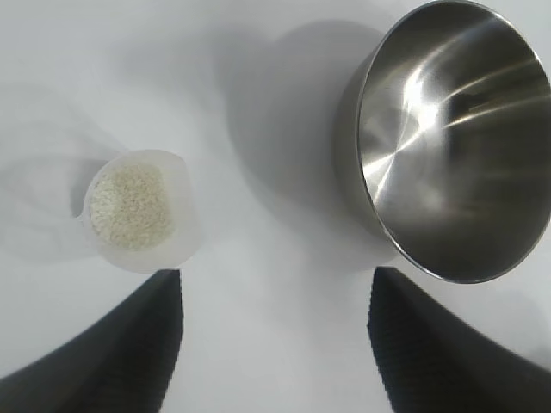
Give a pixel on the rice container, and its distance along the optical axis in cm. Not visible? Then just say 'N/A'. (456, 138), 41 centimetres
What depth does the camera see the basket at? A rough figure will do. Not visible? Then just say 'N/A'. N/A
Can you tell how far point (254, 250) is from the camera? A rough figure will do. roughly 37 centimetres
